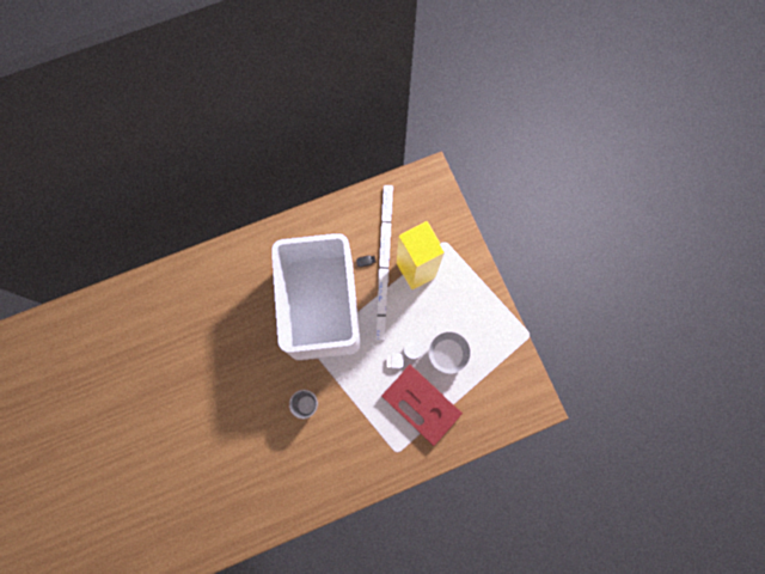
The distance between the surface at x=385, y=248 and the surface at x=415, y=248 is 17 cm.
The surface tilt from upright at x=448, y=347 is 89 deg.
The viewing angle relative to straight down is 13 deg.
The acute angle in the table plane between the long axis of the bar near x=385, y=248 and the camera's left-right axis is 87 deg.
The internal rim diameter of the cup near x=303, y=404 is 4 cm.
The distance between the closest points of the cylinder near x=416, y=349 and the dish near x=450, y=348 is 1 cm.
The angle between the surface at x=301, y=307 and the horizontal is 0 deg.
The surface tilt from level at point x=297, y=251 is 90 deg.
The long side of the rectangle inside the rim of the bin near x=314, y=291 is 17 cm.
